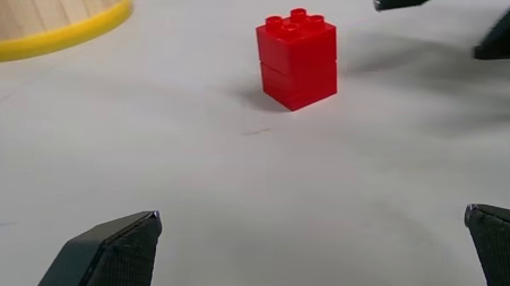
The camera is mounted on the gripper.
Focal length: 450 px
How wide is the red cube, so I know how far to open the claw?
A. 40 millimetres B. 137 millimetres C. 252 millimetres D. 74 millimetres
A
